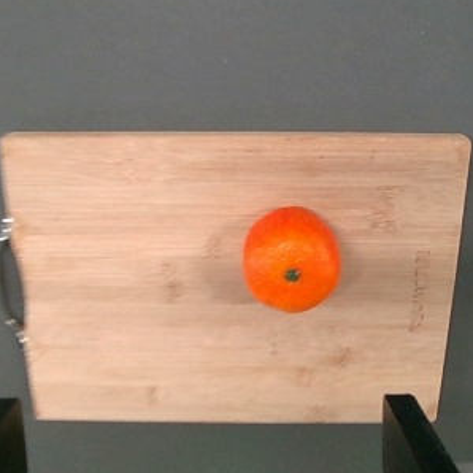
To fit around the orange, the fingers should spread 6.5 cm.
